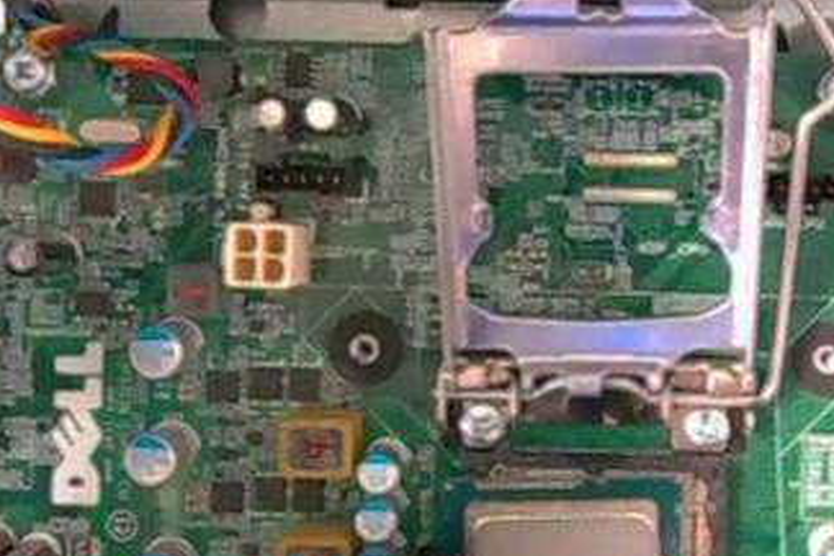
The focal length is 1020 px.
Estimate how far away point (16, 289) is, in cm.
16.7
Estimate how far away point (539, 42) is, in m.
0.143
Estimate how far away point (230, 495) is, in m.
0.166
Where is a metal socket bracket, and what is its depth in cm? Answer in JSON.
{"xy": [660, 34], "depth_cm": 14.2}
